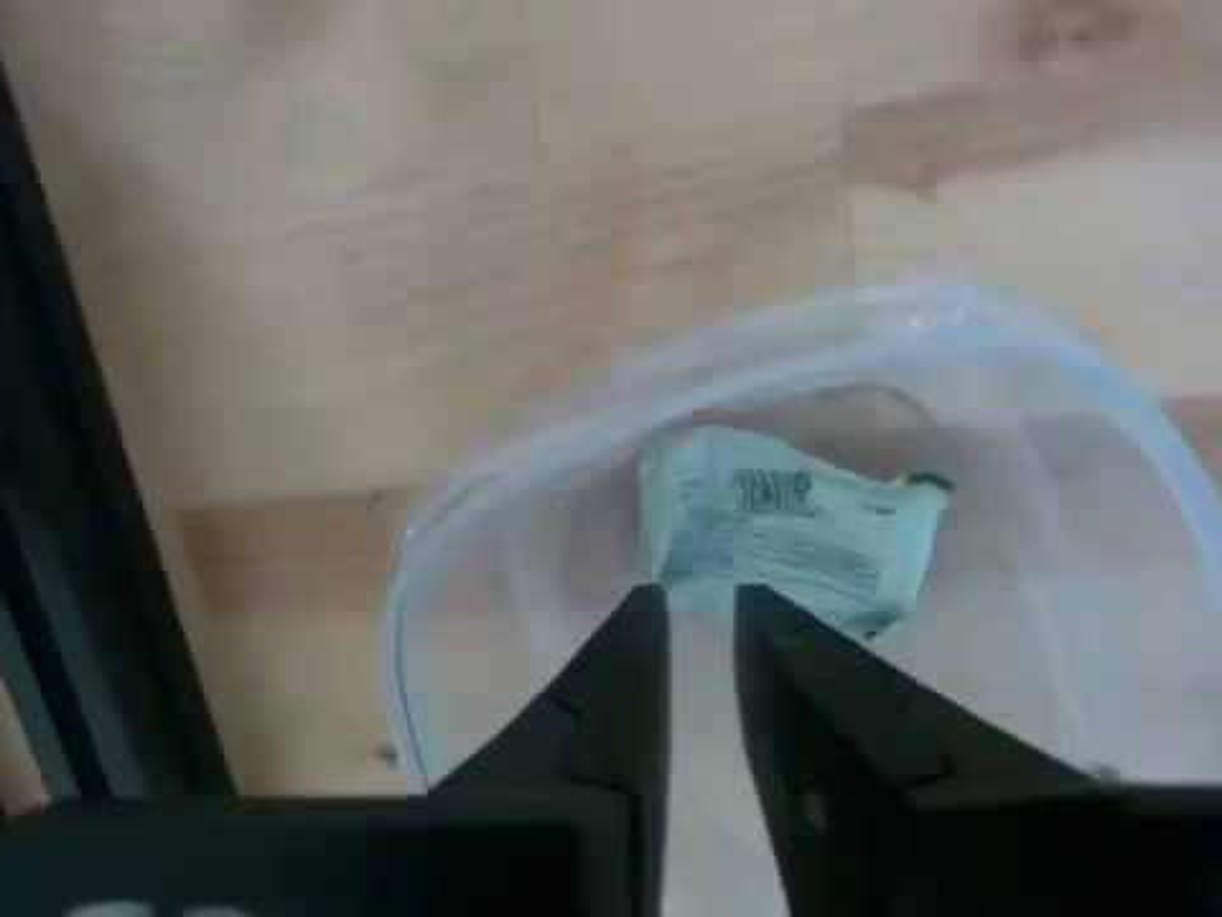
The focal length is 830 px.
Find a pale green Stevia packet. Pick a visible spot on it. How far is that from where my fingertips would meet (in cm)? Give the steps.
Where the fingertips would meet: at (694, 611), depth ~ 11.0 cm
Pale green Stevia packet: at (759, 513), depth ~ 11.4 cm
Forward = object depth - fingertip depth = 11.4 - 11.0 = 0.4 cm
Right of the fingertips ~ 1.0 cm
Down from the fingertips ~ -1.3 cm
Total distance = sqrt(forward**2 + right**2 + down**2) = sqrt(0.4**2 + 1.0**2 + (-1.3)**2) = 1.7 cm
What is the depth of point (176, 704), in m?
0.141
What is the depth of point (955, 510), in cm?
12.3
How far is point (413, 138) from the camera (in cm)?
11.8
